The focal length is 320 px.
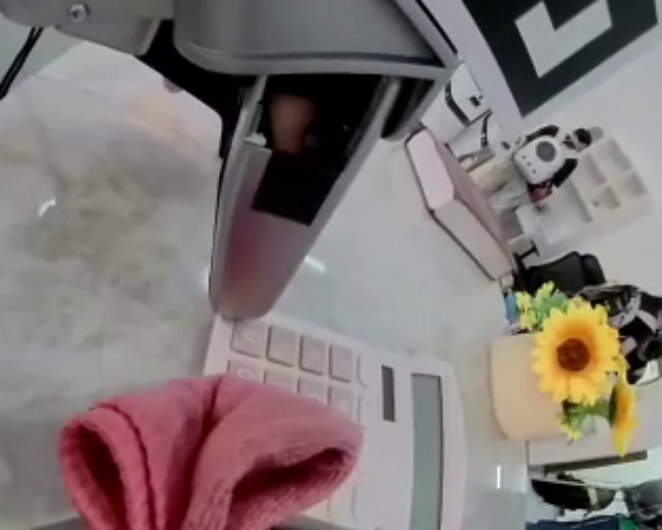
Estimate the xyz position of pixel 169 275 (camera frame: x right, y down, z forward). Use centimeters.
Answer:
(-7.3, 0.2, 13.6)

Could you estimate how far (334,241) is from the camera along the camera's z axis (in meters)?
0.251

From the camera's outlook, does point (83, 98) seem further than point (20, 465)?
Yes

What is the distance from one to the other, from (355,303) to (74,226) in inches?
7.20

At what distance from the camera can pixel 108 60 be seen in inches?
7.21

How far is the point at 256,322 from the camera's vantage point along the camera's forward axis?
0.471ft

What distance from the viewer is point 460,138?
3926mm

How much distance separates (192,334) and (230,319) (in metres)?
0.019

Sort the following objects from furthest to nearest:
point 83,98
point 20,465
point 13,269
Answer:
point 83,98, point 13,269, point 20,465

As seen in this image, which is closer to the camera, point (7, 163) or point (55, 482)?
point (55, 482)

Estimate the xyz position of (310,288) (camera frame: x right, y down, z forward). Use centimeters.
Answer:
(-1.2, 1.4, 20.6)

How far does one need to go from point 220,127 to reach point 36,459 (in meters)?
0.231

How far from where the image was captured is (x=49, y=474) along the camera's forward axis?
2.39 inches

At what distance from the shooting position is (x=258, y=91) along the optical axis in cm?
7.9

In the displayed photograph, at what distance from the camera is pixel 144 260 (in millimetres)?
130

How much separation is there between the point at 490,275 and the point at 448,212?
0.181m

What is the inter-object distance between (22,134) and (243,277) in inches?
5.53

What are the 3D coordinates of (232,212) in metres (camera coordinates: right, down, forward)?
(-0.027, -0.016, 0.092)

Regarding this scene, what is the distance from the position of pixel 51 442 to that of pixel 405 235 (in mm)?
351

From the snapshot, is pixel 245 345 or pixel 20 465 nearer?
pixel 20 465

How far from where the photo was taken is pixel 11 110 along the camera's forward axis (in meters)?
0.112

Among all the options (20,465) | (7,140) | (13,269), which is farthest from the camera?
(7,140)

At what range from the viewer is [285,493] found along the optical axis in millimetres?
73
